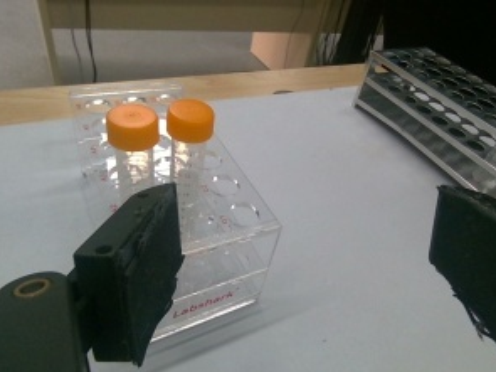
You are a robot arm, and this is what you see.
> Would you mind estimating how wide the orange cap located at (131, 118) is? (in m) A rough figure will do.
approx. 0.02 metres
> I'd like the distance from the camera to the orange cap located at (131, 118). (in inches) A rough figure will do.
approx. 6 inches
